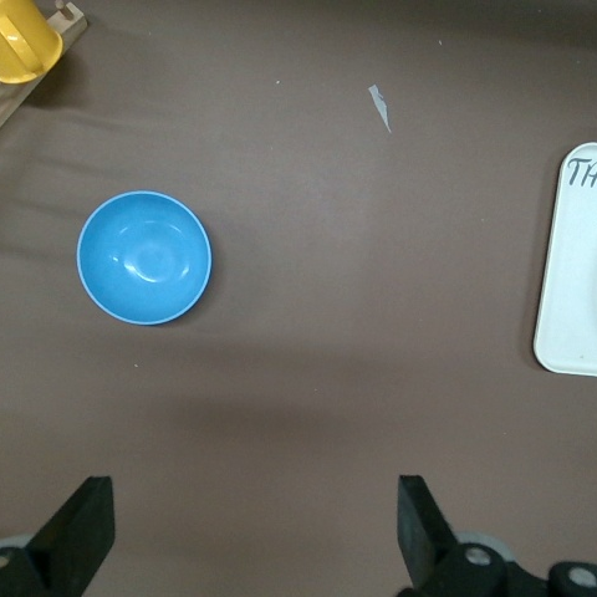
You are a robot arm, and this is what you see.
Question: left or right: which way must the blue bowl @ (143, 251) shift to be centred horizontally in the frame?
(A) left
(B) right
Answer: (B)

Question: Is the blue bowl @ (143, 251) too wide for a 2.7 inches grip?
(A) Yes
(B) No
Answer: (A)

